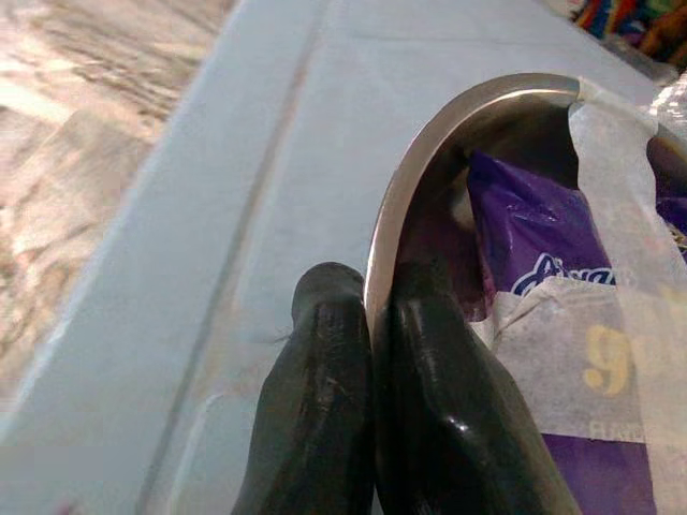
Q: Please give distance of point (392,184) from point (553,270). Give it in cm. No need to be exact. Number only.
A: 5
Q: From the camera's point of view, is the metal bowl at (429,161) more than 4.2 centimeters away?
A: yes
